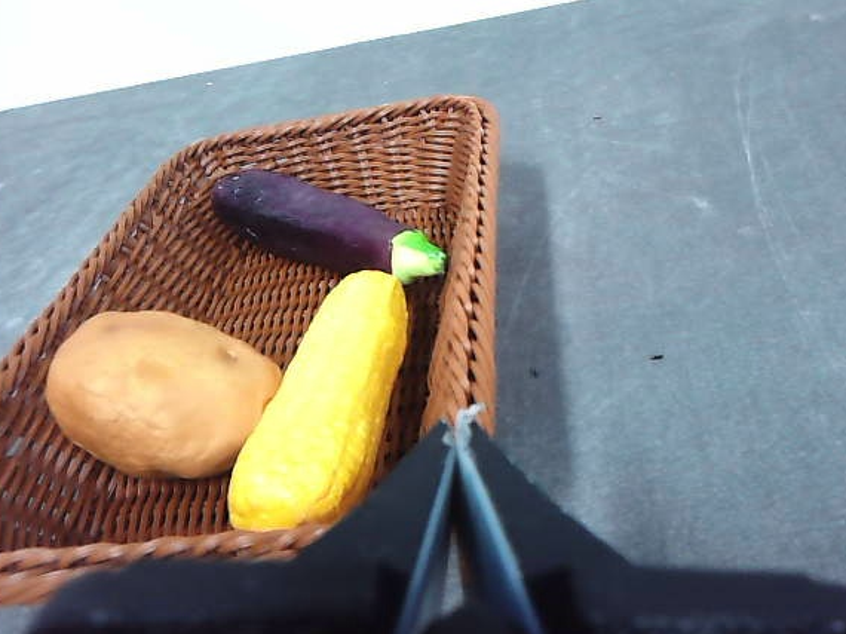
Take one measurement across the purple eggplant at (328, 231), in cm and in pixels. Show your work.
Actual span: about 3.8 cm
Edges: (317, 264), (341, 194)
Span in the image = sqrt((341 - 317)^2 + (264 - 194)^2) = 74 px
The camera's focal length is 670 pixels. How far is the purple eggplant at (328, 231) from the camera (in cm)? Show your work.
Distance = focal length * actual span / span in the image = 670 * 3.8 / 74 = 34.4 cm
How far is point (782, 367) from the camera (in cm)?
26.6
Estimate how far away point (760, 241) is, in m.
0.328
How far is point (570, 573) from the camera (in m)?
0.060
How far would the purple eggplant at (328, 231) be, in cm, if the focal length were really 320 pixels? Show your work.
Distance = focal length * actual span / span in the image = 320 * 3.8 / 74 = 16.4 cm
